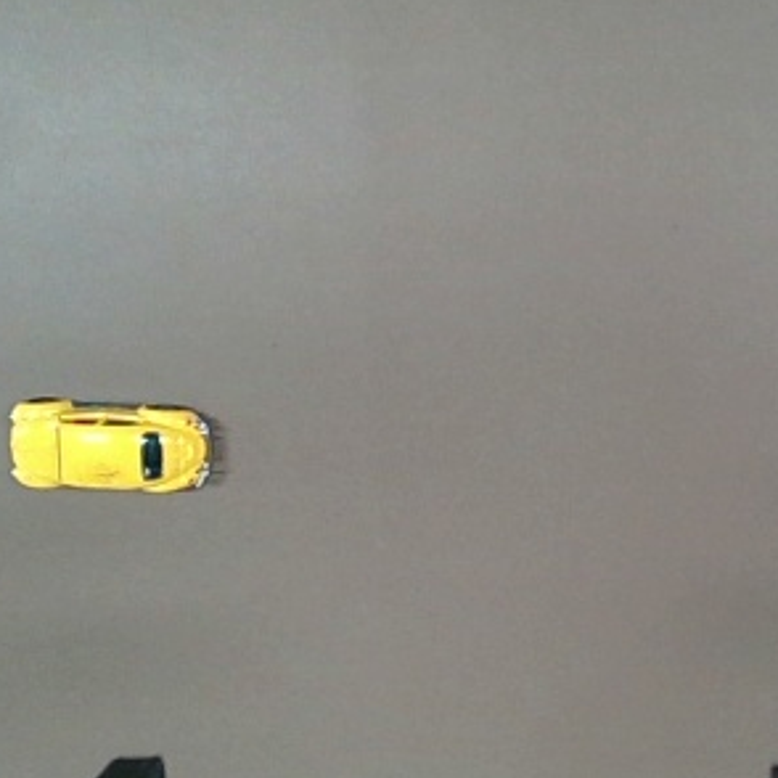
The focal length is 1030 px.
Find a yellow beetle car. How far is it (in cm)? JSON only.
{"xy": [70, 443], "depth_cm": 53.6}
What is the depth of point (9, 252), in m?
0.552
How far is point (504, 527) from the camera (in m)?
0.568
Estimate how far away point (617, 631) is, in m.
0.575
